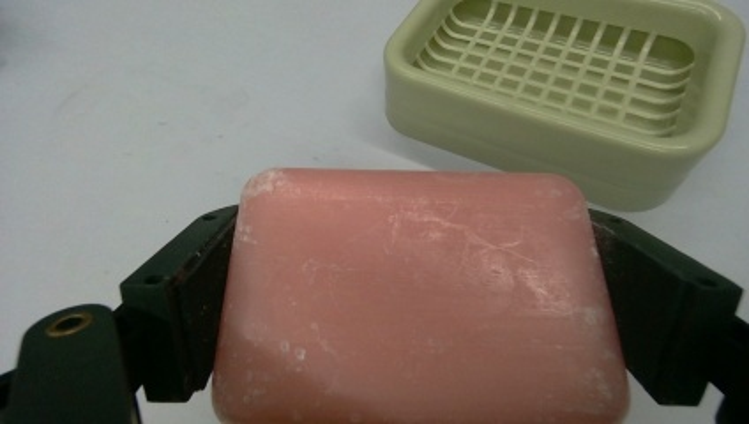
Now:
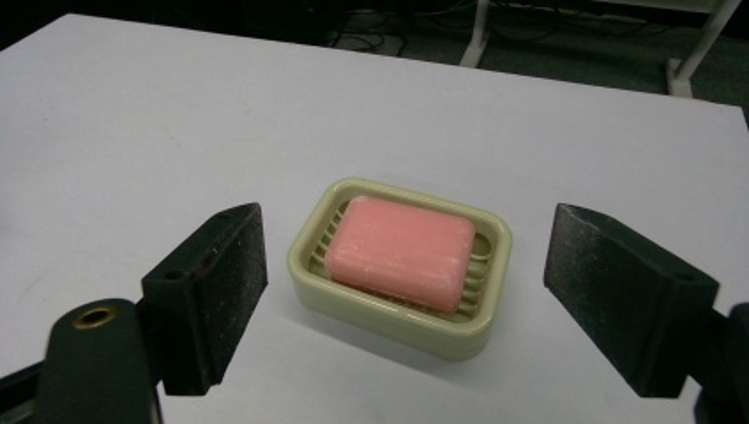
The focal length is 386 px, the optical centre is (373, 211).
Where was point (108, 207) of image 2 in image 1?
[154, 23]
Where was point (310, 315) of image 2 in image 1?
[405, 143]
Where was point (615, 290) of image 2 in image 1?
on the gripper
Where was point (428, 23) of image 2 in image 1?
out of view
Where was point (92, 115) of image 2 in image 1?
out of view
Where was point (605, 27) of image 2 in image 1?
out of view
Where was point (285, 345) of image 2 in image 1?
hidden
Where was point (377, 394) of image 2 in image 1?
hidden
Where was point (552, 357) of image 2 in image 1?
out of view
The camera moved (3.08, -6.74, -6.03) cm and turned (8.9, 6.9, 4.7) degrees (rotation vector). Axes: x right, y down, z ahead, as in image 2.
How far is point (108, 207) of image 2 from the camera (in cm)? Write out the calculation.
In image 1: (154, 23)
Lens distortion: small
Without the rotation = (154, 23) rotated by (-8.9, -6.9, -4.7) degrees = (90, 101)
Parallax in y = 101 − 207 = -106 px
Pixels from centre = 101 − 211 = -110 px
Depth = (focal length × move down − pixels from centre × move ahead) / parallax = (386 × (-6.74) − (-110) × (-6.03)) / (-106) = (-2601.64 − 663.3) / (-106) = -3264.94 / (-106) = 30.8 cm
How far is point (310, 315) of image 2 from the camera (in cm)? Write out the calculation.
In image 1: (405, 143)
Lens distortion: small
Without the rotation = (405, 143) rotated by (-8.9, -6.9, -4.7) degrees = (355, 203)
Parallax in y = 203 − 315 = -112 px
Pixels from centre = 203 − 211 = -8 px
Depth = (focal length × move down − pixels from centre × move ahead) / parallax = (386 × (-6.74) − (-8) × (-6.03)) / (-112) = (-2601.64 − 48.24) / (-112) = -2649.88 / (-112) = 23.7 cm
